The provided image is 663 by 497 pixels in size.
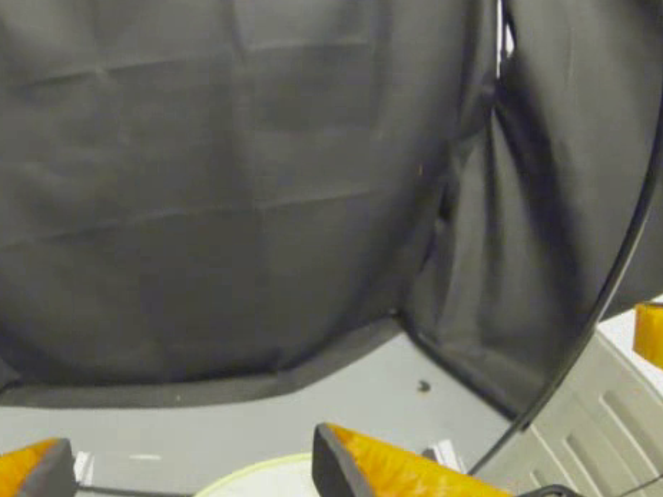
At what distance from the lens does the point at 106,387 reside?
1.04m

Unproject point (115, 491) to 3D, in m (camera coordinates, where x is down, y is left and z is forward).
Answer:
(0.615, 0.409, 0.779)

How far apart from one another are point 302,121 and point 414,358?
29.50 inches

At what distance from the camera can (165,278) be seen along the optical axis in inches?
38.92

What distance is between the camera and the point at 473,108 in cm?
118.2

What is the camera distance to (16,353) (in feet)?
3.09

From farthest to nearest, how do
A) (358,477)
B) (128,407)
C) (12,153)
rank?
(128,407) > (12,153) > (358,477)

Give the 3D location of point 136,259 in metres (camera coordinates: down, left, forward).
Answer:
(0.033, 0.428, 0.947)

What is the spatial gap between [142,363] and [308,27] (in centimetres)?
100.3

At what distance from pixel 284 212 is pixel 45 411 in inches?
33.15

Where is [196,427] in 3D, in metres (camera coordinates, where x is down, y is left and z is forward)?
(0.484, 0.285, 0.969)

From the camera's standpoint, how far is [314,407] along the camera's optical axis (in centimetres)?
105.0

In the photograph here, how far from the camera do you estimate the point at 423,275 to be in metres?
1.31

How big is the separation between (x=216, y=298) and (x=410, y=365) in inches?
21.68

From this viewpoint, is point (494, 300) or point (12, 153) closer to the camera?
point (12, 153)

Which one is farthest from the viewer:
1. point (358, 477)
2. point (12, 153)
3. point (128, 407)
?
point (128, 407)

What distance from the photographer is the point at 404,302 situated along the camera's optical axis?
4.405 feet

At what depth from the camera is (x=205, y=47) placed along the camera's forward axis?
2.775ft

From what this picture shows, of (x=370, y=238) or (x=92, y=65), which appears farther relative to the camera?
(x=370, y=238)

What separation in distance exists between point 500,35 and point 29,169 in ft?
4.18

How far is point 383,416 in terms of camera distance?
103.2 cm

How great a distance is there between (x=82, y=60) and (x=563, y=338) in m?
1.34
